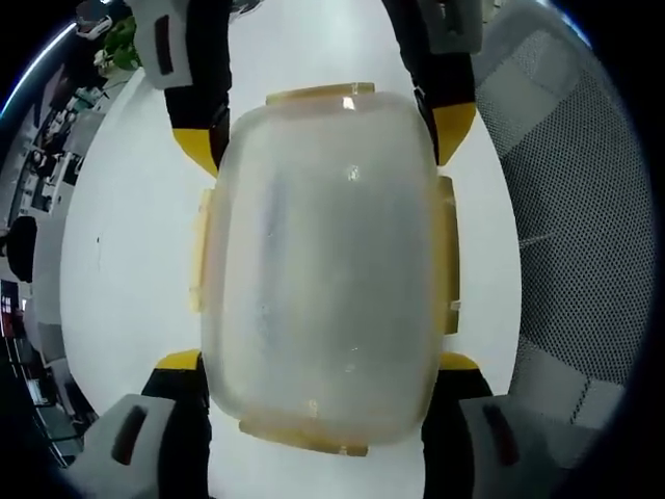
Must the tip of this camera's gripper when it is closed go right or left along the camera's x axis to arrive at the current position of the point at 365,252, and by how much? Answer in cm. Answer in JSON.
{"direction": "right", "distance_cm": 1.9}

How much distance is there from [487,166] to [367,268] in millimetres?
155

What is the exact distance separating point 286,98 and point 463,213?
0.491 feet

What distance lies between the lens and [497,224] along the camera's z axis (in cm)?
13.4

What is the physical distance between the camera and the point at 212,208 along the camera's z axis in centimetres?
10.6

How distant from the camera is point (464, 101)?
64 millimetres

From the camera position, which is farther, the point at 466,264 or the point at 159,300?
the point at 159,300

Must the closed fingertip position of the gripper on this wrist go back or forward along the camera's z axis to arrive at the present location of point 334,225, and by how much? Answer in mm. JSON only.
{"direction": "back", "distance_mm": 28}

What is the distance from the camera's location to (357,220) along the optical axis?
0.312 feet

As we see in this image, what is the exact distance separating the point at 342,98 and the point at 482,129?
0.483 ft

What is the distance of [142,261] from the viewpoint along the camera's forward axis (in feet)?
0.653

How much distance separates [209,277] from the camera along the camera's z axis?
100 mm

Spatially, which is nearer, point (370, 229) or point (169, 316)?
point (370, 229)

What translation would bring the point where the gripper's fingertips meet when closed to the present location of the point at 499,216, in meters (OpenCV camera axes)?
(0.141, -0.078, 0.010)

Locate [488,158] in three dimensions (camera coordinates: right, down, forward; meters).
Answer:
(0.144, -0.082, 0.142)

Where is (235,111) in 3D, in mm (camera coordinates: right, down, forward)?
(-106, -162, 203)

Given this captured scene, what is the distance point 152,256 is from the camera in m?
0.196

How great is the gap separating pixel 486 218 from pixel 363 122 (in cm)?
11.8

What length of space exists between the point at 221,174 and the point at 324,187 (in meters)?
0.061

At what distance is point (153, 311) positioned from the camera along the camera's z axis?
0.606ft

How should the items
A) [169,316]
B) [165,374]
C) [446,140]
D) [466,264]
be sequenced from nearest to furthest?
[165,374], [446,140], [466,264], [169,316]

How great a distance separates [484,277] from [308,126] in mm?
157

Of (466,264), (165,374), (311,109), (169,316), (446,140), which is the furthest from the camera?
(169,316)

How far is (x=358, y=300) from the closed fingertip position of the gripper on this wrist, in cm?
5.0

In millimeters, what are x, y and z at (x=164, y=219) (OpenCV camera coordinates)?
(-182, -36, 199)

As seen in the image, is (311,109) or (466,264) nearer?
(311,109)

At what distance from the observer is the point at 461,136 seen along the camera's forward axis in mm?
85
